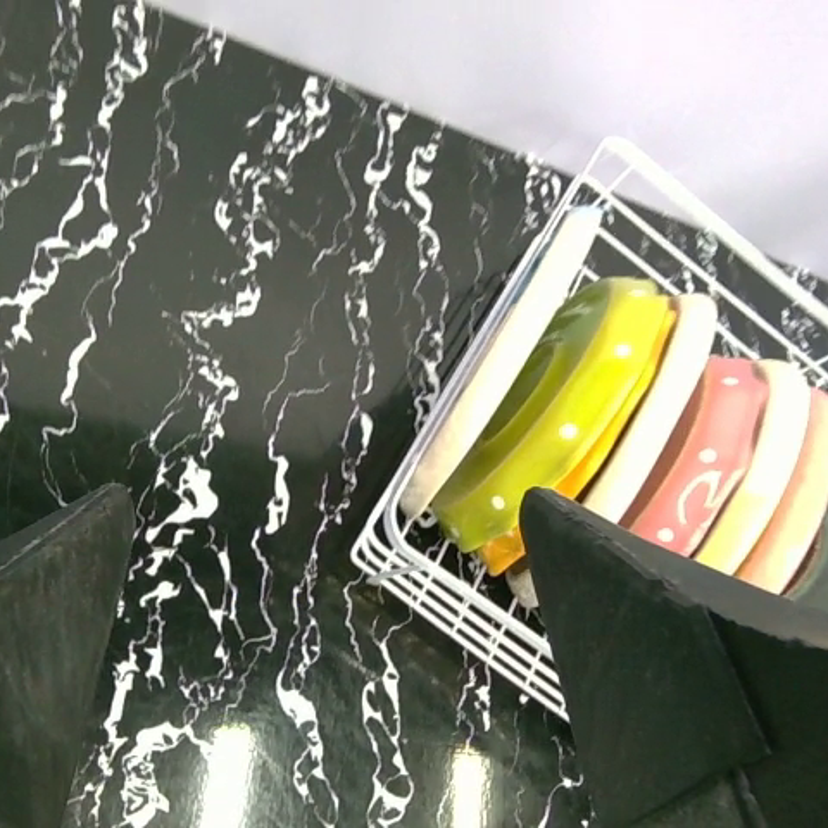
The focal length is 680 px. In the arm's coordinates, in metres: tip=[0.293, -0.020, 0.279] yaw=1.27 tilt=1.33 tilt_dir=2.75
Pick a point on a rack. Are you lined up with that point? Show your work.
Rack: pixel (420, 561)
Where the gripper would land, going straight down: (166, 645)
Gap right in the image ≈ 0.104 m
Gap up in the image ≈ 0.033 m
Image right, in the arm's axes = (cos(yaw), sin(yaw)) = (cos(1.27), sin(1.27)) = (0.296, 0.955)
Image up, in the arm's axes = (-sin(yaw), cos(yaw)) = (-0.955, 0.296)
Move = gap right × image right + gap up × image up = 0.104 × (0.296, 0.955) + 0.033 × (-0.955, 0.296) = (-0.001, 0.109) m
New position = tip + move = (0.293, -0.020) + (-0.001, 0.109) = (0.292, 0.089) m
Distance to move = √((-0.001)² + 0.109²) = 0.109 m
Lined up (within 0.02 m)? 0.109 ≥ 0.02, so no
